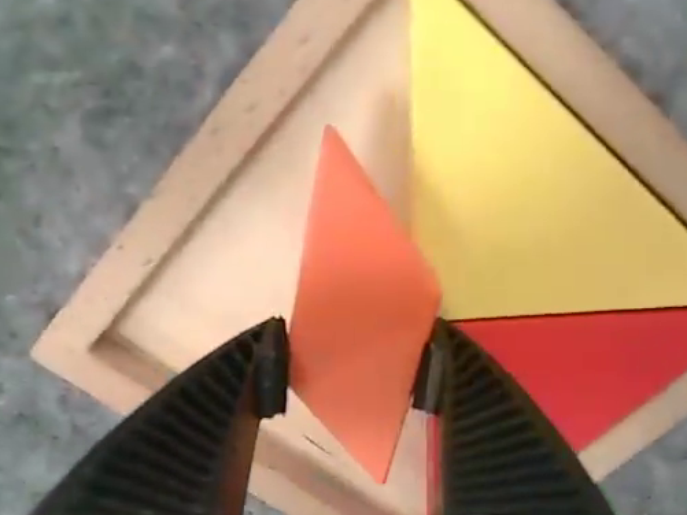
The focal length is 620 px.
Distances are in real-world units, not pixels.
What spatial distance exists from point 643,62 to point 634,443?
85 mm

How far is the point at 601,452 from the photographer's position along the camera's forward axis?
148mm

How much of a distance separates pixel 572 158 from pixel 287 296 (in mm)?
67

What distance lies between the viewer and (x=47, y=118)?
128 millimetres

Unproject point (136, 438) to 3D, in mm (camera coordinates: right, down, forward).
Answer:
(-30, 27, 91)

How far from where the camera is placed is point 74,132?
12.9 centimetres

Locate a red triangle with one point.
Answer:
[579, 358]

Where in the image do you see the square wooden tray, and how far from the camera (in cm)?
(237, 93), 11.6 cm

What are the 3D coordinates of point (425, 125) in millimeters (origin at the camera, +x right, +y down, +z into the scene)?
(16, -25, 117)

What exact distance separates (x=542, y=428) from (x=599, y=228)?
0.157ft

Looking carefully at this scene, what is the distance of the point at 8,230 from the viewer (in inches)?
5.38

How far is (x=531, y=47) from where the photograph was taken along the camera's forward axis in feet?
0.365

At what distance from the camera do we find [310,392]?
127mm

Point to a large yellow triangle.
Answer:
(524, 188)

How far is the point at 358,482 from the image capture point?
0.532 feet

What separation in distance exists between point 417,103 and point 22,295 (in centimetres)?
9.9

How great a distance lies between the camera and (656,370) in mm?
139

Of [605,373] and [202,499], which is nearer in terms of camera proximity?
[202,499]

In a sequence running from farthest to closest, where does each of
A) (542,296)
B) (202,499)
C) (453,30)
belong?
1. (542,296)
2. (453,30)
3. (202,499)

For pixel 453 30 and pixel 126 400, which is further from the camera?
pixel 126 400
